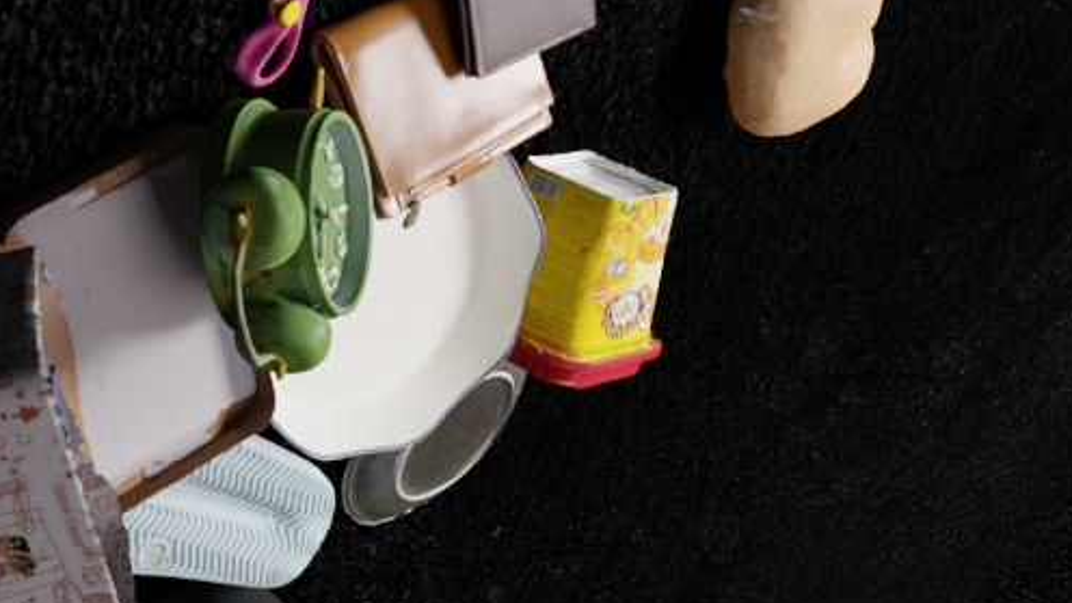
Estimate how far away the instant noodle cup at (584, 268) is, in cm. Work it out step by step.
Opposite edges: (591, 151), (576, 387)
True span ≈ 15.1 cm
Span in the image = √((591 − 576)² + (387 − 151)²) = 236 px
Focal length ≈ 1980 px
Depth = focal length × true span ÷ span in the image = 1980 × 15.1 ÷ 236 = 126.7 cm
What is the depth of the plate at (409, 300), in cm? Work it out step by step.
Opposite edges: (512, 158), (326, 461)
True span ≈ 20.4 cm
Span in the image = √((512 − 326)² + (461 − 158)²) = 356 px
Depth = focal length × true span ÷ span in the image = 1980 × 20.4 ÷ 356 = 113.5 cm
